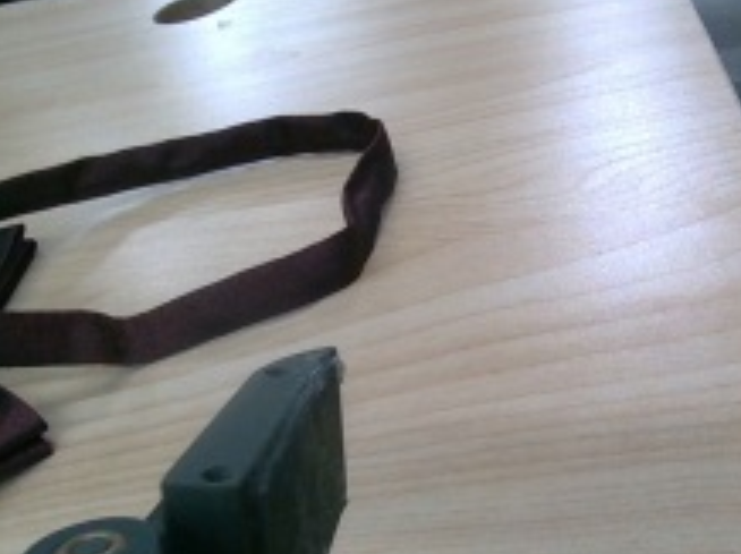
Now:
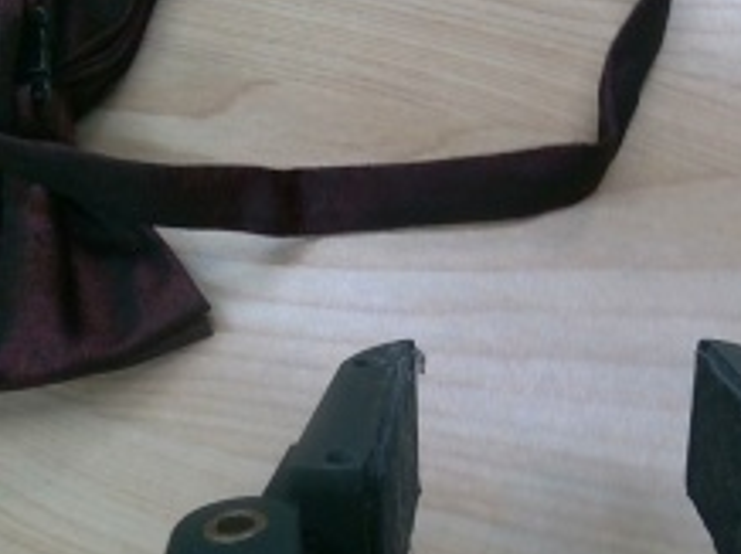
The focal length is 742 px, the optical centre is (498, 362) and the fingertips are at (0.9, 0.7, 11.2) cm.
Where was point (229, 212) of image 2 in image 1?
[59, 346]
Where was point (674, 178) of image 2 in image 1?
[417, 252]
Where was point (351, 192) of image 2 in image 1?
[165, 321]
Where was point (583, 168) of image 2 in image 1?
[347, 255]
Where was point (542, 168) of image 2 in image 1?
[315, 258]
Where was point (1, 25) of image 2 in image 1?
out of view
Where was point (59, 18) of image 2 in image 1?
out of view
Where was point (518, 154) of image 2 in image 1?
[296, 254]
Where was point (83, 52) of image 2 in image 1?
out of view
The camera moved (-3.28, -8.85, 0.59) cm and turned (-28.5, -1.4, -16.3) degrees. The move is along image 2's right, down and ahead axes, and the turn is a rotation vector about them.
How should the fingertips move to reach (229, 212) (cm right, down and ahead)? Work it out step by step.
Match in image 1: (59, 346)
Lens distortion: small
Without the rotation = (59, 346) rotated by (28.5, 1.4, 16.3) degrees = (83, -209)
Shift in y = -209 - 212 = -421 px
Pixels from centre = -209 - 362 = -571 px
Depth = (focal length * move down - pixels from centre * move ahead) / shift = (742 * (-8.85) - (-571) * 0.59) / (-421) = (-6566.7 - (-336.89)) / (-421) = -6229.81 / (-421) = 14.8 cm
Right of the camera = (x - centre x) * depth / focal length = (229 - 498) * 14.8 / 742 = -5.4 cm
Down from the camera = (y - centre y) * depth / focal length = (212 - 362) * 14.8 / 742 = -3.0 cm
From the fingertips = (right, down, depth) - fingertips = (-5.4, -3.0, 14.8) - (0.9, 0.7, 11.2) = (-6.3, -3.7, 3.6) cm
Would the fingertips close on that exact spot? no
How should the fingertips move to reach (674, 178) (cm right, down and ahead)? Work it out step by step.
Match in image 1: (417, 252)
Lens distortion: small
Without the rotation = (417, 252) rotated by (28.5, 1.4, 16.3) degrees = (522, -212)
Shift in y = -212 - 178 = -390 px
Pixels from centre = -212 - 362 = -574 px
Depth = (focal length * move down - pixels from centre * move ahead) / shift = (742 * (-8.85) - (-574) * 0.59) / (-390) = (-6566.7 - (-338.66)) / (-390) = -6228.04 / (-390) = 16.0 cm
Right of the camera = (x - centre x) * depth / focal length = (674 - 498) * 16.0 / 742 = 3.8 cm
Down from the camera = (y - centre y) * depth / focal length = (178 - 362) * 16.0 / 742 = -4.0 cm
From the fingertips = (right, down, depth) - fingertips = (3.8, -4.0, 16.0) - (0.9, 0.7, 11.2) = (2.9, -4.7, 4.8) cm
Would the fingertips close on that exact spot? no
